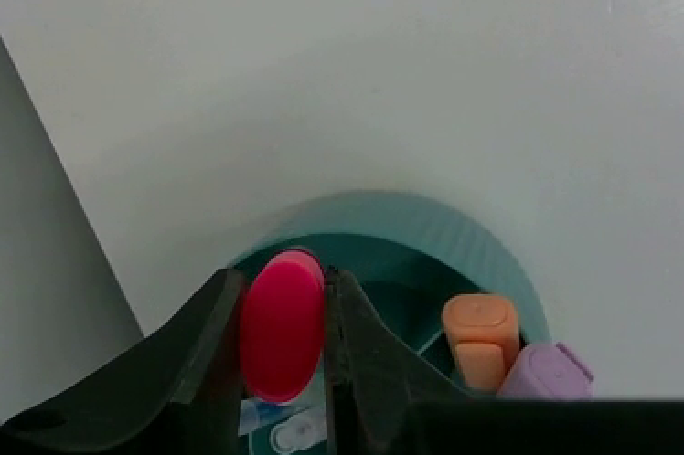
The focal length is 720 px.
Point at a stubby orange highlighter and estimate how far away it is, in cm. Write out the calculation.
Position in the image: (481, 326)
Opposite edges: (448, 343), (518, 343)
Size in pixels = 518 - 448 = 70 px
Physical size ~ 2.1 cm
Depth = focal length * physical size / size in pixels = 720 * 2.1 / 70 = 21.6 cm
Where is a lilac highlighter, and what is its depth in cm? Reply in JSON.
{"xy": [547, 371], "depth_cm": 20.5}
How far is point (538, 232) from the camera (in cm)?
32.4
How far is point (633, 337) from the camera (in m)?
0.32
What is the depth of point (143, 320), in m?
0.40
